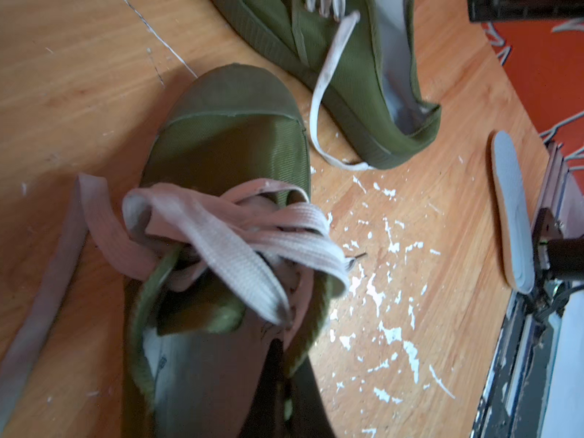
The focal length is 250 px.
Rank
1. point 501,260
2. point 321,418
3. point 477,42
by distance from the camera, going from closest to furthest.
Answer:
point 321,418 < point 501,260 < point 477,42

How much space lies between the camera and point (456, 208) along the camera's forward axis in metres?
0.325

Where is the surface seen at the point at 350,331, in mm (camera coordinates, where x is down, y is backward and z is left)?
(91, -216, -50)

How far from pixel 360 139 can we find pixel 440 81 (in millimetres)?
234

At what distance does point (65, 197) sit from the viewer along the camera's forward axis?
0.140 metres

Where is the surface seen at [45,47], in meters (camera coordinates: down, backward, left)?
(-0.099, -0.145, 0.152)

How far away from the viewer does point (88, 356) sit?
135 mm

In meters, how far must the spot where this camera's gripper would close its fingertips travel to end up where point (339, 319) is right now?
0.128

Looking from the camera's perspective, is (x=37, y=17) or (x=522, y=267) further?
(x=522, y=267)

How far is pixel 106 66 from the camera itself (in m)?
0.159

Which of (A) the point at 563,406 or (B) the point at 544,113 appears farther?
(B) the point at 544,113

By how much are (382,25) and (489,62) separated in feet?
1.260

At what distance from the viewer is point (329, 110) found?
0.248 m

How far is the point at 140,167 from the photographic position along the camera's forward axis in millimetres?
160

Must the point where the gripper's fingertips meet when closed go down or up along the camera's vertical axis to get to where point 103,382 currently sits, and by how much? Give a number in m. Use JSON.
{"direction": "down", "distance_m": 0.037}

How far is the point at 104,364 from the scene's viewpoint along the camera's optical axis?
0.137 metres

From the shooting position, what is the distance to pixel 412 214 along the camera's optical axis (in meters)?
0.281

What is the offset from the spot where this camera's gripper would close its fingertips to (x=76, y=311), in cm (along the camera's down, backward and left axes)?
(0.0, -3.8, 11.8)

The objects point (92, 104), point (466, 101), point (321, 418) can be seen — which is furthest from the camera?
point (466, 101)

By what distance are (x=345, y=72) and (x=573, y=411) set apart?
1.833ft

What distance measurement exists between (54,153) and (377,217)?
256mm

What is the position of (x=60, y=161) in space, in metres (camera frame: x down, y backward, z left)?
(-0.031, -0.141, 0.136)

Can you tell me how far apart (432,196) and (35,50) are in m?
0.371

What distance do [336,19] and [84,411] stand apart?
11.20 inches

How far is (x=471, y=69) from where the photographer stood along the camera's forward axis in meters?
0.411

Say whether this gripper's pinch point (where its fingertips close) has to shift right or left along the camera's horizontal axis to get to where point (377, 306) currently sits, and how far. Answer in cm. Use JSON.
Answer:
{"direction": "right", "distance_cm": 8.2}

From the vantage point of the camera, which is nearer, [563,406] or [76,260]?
[76,260]
